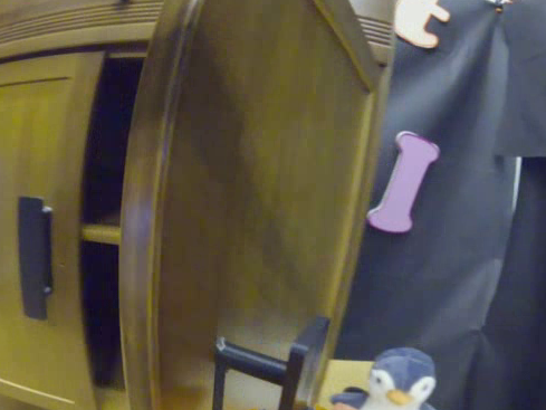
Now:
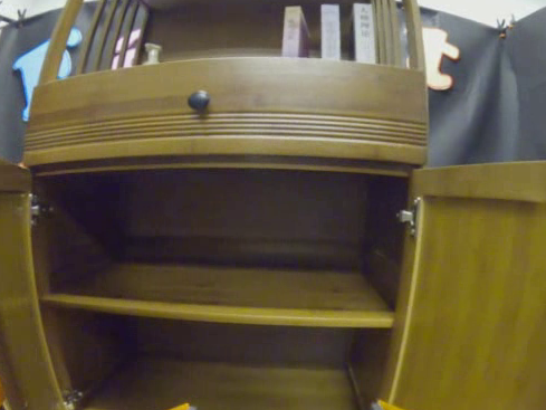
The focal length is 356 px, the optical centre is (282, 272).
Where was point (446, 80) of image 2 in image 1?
[431, 40]
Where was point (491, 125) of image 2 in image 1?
[476, 91]
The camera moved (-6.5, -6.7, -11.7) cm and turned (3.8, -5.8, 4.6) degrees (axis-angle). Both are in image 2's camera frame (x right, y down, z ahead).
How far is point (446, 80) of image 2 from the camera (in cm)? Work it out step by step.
Same point in image 1: (431, 40)
Lens distortion: too large to triangulate
Estimated depth ≈ 89.2 cm
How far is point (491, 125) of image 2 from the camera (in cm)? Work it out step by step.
Same point in image 1: (476, 91)
Lens distortion: too large to triangulate
Estimated depth ≈ 93.5 cm
